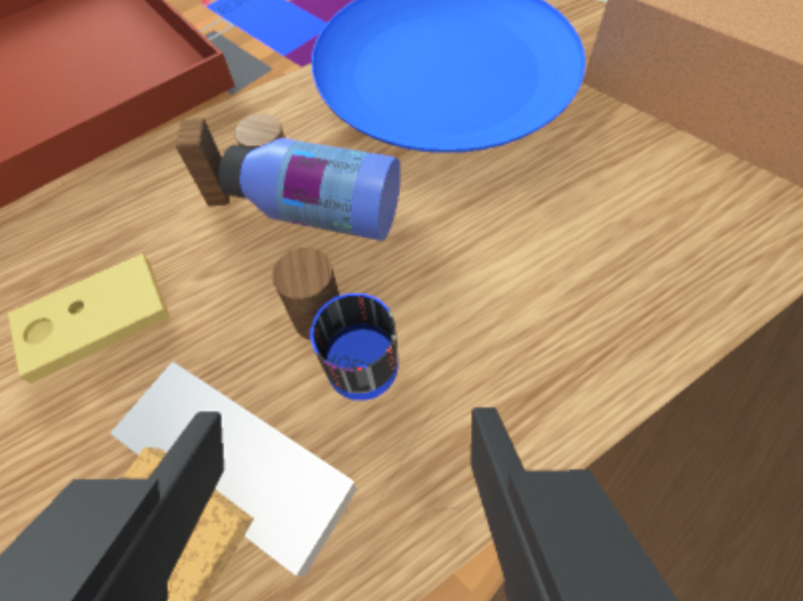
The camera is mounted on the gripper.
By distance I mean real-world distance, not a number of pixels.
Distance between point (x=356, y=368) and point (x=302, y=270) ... 54 millimeters
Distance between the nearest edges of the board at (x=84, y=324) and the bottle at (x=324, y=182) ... 57 millimeters
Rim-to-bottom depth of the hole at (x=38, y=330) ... 4 millimeters
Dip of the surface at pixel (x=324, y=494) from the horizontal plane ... 0°
